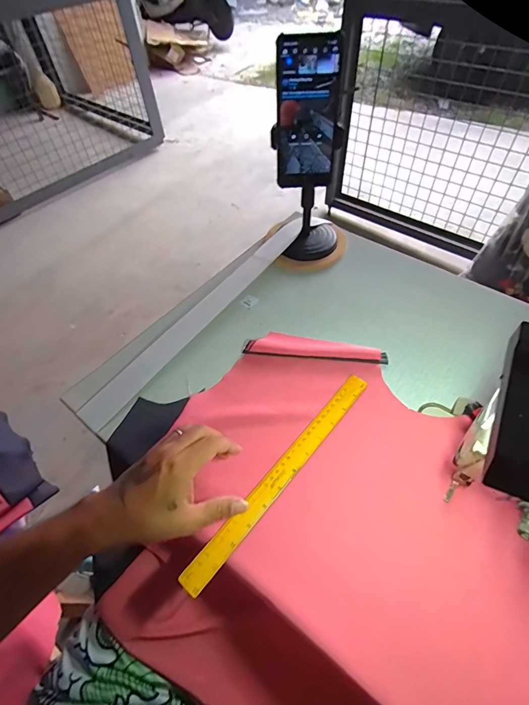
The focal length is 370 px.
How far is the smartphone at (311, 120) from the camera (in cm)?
47.9
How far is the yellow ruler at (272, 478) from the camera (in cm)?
41.7
